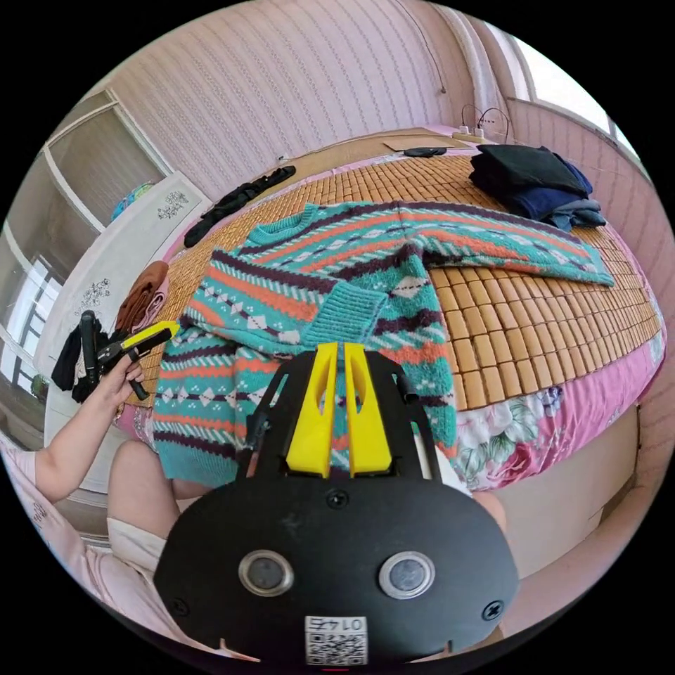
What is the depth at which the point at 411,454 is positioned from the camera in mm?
59

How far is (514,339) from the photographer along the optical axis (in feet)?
0.583

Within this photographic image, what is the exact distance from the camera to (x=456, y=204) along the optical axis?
27.9 centimetres

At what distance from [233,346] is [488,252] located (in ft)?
1.363

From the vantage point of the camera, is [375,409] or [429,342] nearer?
[375,409]

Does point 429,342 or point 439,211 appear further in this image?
point 439,211

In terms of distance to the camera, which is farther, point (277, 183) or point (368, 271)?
point (277, 183)

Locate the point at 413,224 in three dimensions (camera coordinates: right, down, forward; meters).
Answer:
(0.124, -0.199, 0.281)

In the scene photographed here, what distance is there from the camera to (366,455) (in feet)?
0.197

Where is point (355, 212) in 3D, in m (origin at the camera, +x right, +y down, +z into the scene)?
(0.034, -0.272, 0.356)

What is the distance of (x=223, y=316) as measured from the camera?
1.051ft

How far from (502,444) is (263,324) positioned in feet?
1.099

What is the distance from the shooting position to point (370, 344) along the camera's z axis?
0.717ft

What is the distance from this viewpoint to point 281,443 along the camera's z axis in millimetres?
64

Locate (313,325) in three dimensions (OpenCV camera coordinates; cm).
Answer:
(-3.2, -2.3, 24.4)

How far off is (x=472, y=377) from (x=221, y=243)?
83.5 cm

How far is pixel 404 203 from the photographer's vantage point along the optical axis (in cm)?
32.0

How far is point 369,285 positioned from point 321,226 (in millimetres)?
232

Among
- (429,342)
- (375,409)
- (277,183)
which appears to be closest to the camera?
(375,409)

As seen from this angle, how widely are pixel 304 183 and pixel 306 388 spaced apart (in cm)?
87.1

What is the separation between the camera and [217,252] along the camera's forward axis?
419 millimetres

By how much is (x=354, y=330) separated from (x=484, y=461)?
20.5 cm

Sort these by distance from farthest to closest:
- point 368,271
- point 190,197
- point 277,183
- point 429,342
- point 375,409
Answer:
point 190,197 > point 277,183 > point 368,271 > point 429,342 > point 375,409
